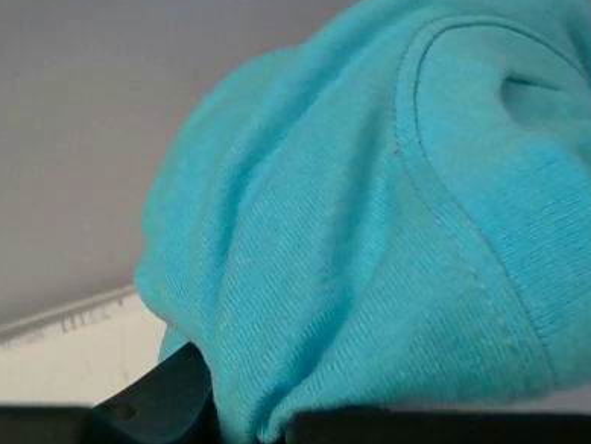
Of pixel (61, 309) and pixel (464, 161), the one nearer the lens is pixel (464, 161).
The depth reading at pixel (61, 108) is 0.414 m.
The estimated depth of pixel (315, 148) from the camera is 0.098 m.
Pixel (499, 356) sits 0.078 m from the camera.
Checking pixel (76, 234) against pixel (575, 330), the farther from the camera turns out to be pixel (76, 234).
